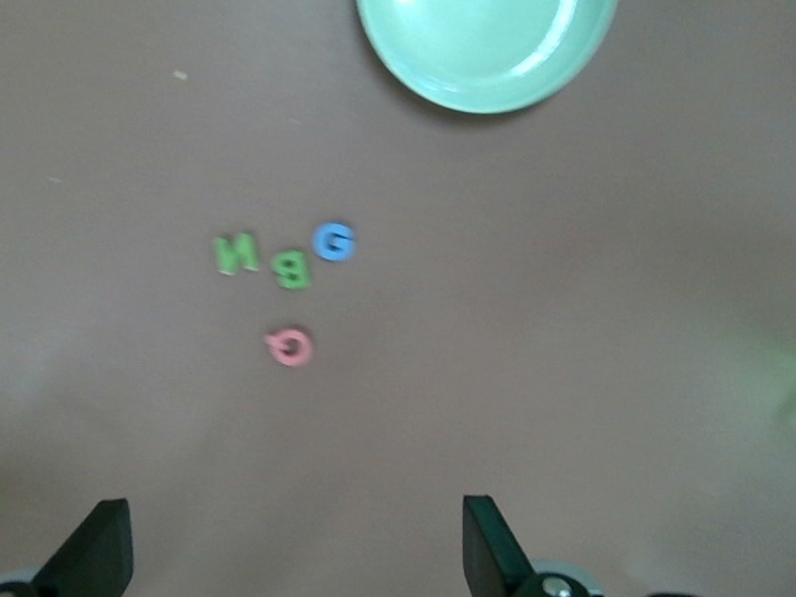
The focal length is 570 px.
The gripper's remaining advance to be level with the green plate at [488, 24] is 30.9 cm.
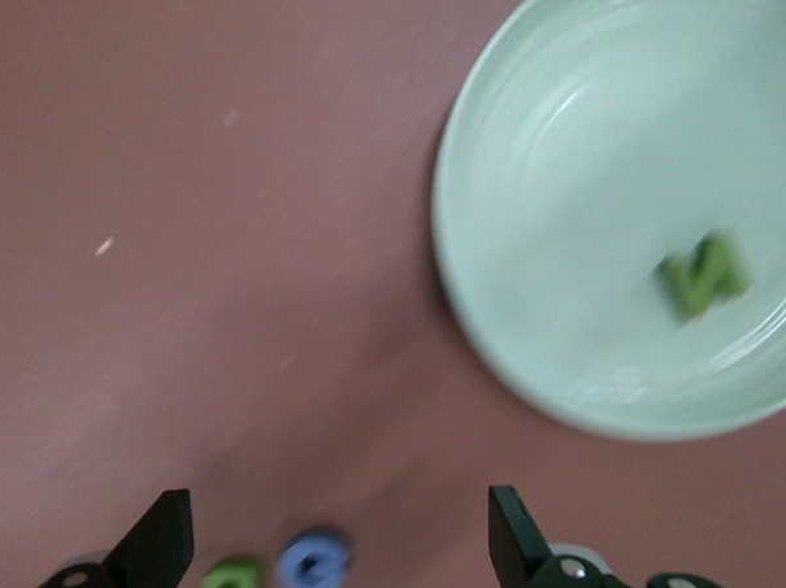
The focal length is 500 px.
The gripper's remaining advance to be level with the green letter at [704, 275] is 6.3 cm.
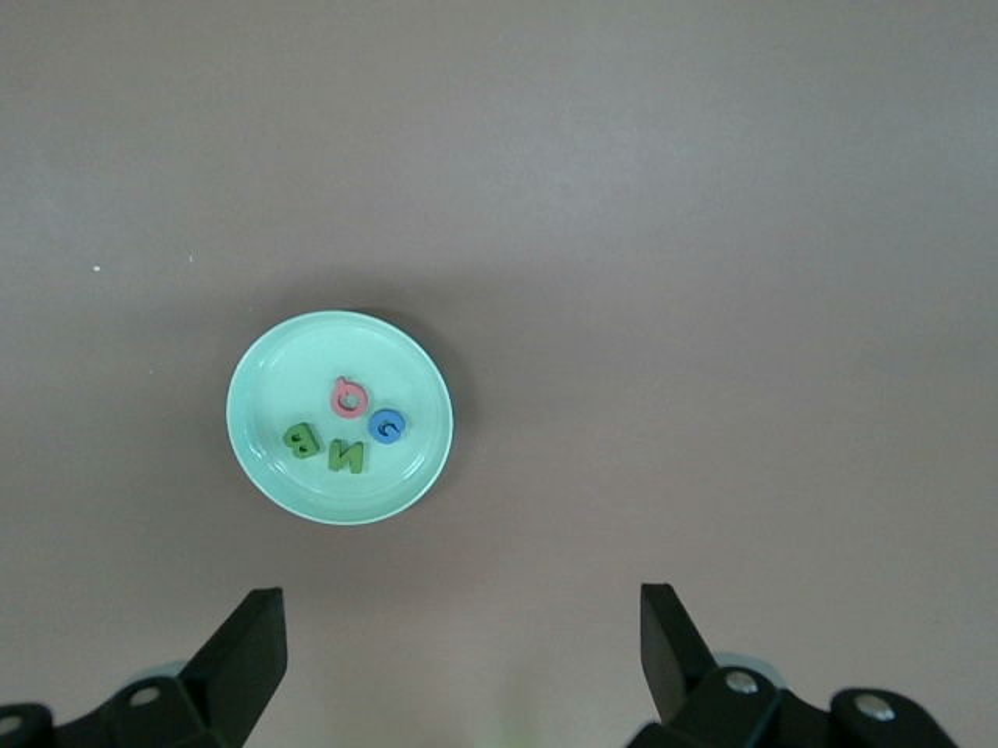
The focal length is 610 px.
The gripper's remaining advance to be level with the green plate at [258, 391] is 37.7 cm.
